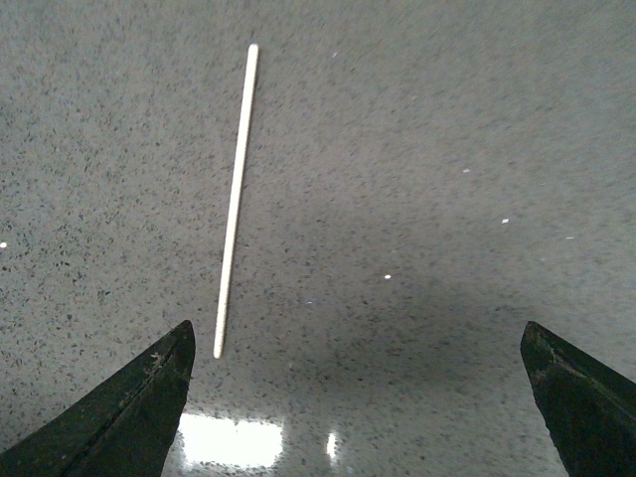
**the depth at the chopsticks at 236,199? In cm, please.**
around 26.7 centimetres

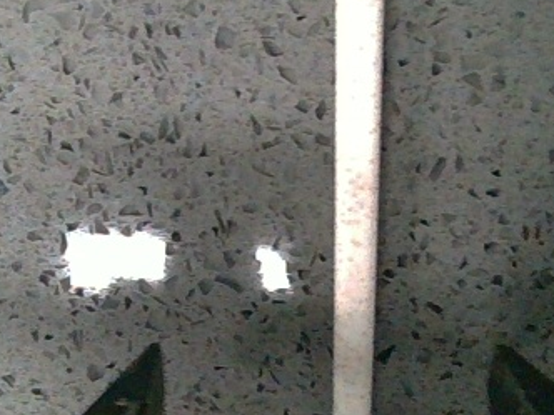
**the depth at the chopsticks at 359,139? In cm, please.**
around 9.8 centimetres

